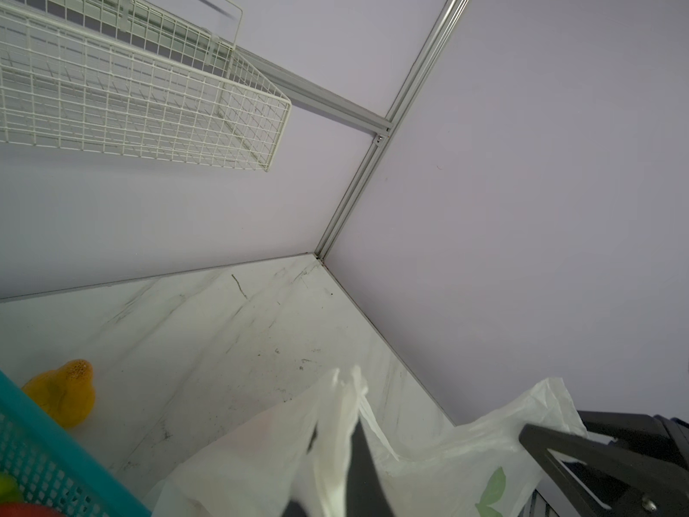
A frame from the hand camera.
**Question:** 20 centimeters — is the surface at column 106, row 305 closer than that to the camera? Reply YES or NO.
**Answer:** NO

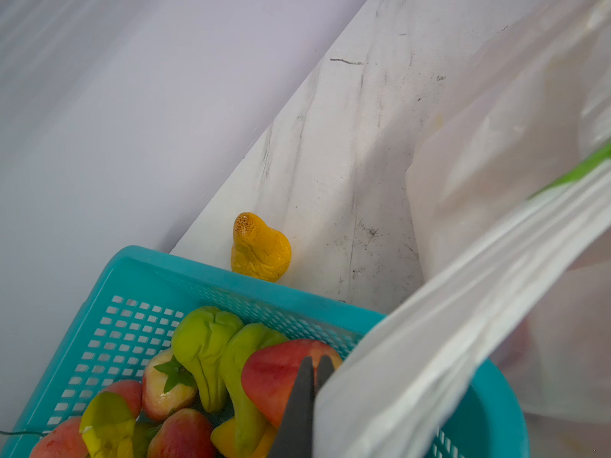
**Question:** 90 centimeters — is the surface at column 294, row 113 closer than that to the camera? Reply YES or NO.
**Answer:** YES

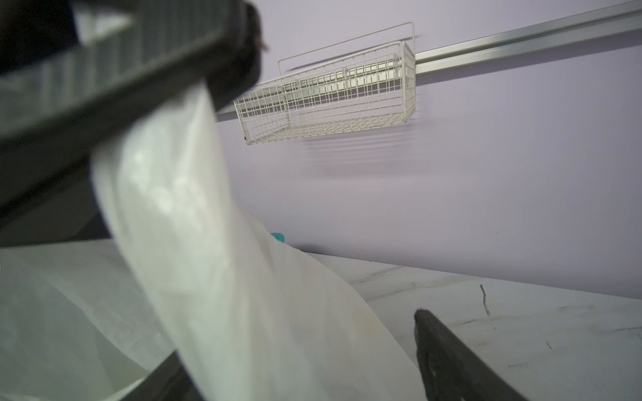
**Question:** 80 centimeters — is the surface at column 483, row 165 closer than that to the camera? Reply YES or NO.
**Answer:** YES

